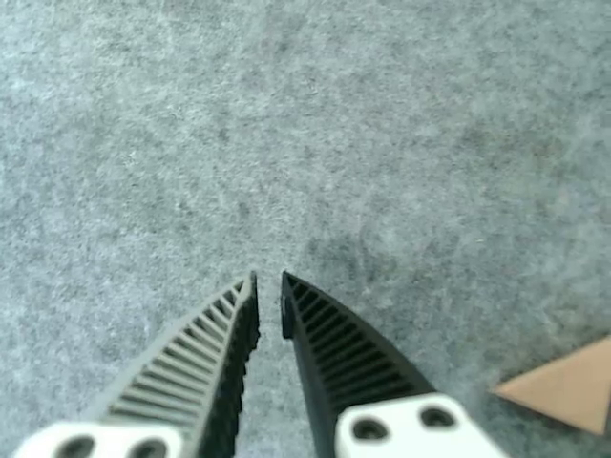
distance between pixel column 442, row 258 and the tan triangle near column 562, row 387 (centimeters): 5.6
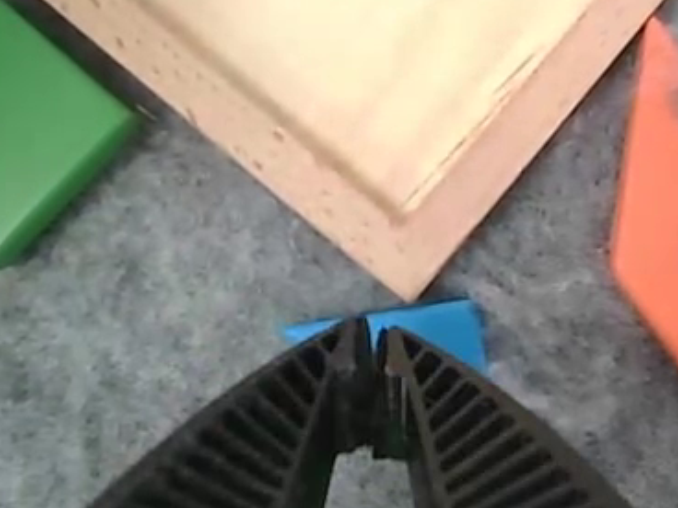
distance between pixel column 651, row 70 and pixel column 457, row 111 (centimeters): 3.6
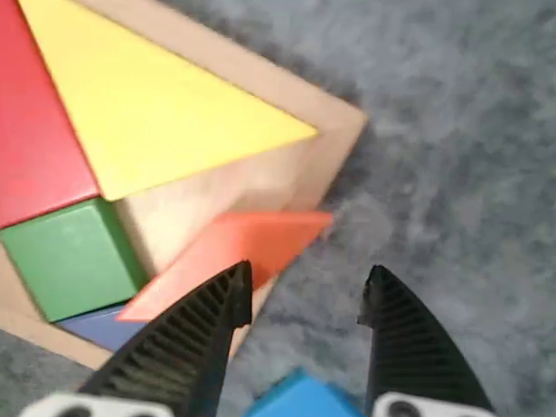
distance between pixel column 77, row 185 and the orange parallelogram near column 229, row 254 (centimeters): 5.1
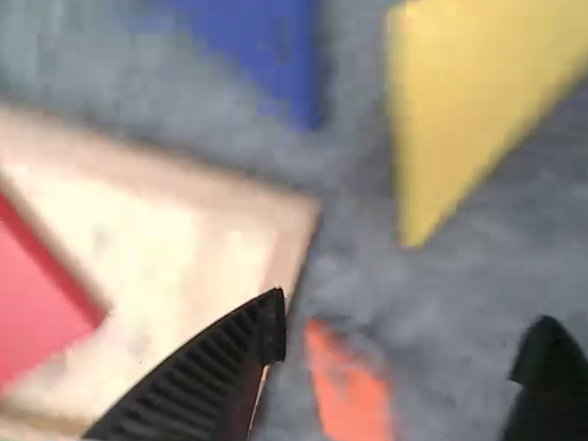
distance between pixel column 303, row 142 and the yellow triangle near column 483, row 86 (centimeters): 5.3
